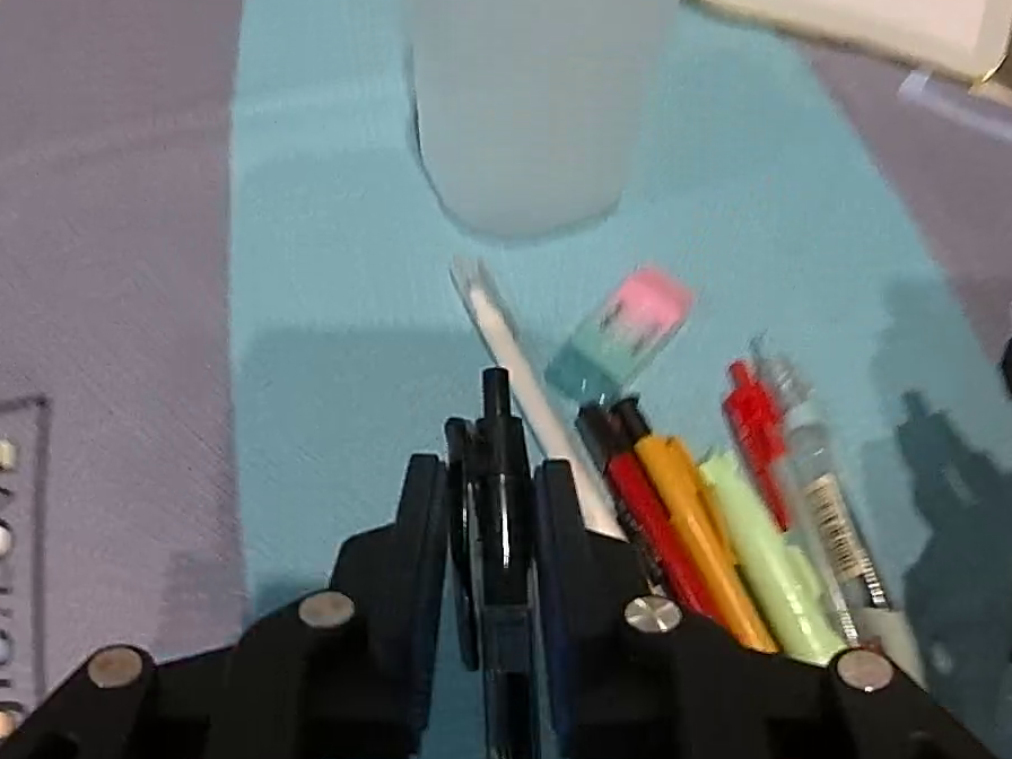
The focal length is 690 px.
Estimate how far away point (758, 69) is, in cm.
28.4
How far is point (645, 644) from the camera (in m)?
0.075
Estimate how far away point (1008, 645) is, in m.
0.148
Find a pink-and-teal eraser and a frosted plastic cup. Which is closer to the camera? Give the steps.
Pink-and-teal eraser: at (620, 331), depth ≈ 19.2 cm
Frosted plastic cup: at (535, 66), depth ≈ 16.4 cm
Depths: 16.4 < 19.2
Answer: frosted plastic cup
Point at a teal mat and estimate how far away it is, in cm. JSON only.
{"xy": [315, 201], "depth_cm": 22.7}
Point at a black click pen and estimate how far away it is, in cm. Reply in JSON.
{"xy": [509, 653], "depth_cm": 10.7}
